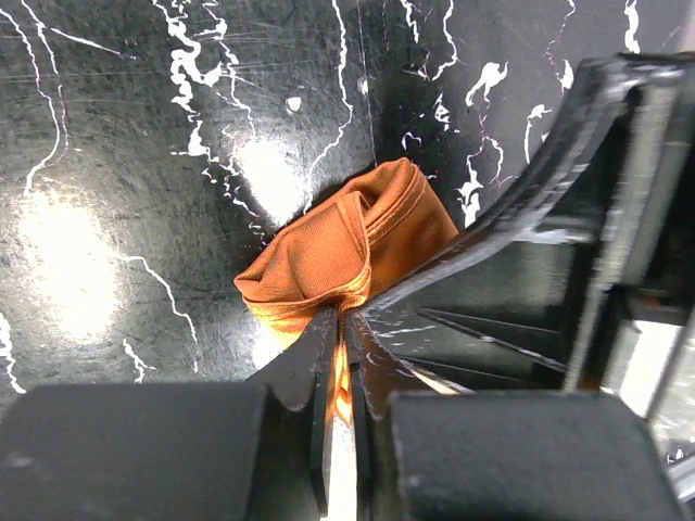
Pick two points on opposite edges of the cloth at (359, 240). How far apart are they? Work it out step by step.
Real size ≈ 7.8 cm
Edges: (255, 316), (431, 189)
Apparent size = √((431 - 255)² + (316 - 189)²) = 217 px
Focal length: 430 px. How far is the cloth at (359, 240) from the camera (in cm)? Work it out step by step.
Distance = focal length · real size / apparent size = 430 · 7.8 / 217 = 15.5 cm
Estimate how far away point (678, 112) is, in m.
0.078
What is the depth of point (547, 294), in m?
0.116
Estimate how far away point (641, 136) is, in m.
0.082
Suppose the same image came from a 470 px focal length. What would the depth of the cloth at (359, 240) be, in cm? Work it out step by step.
Distance = focal length · real size / apparent size = 470 · 7.8 / 217 = 16.9 cm
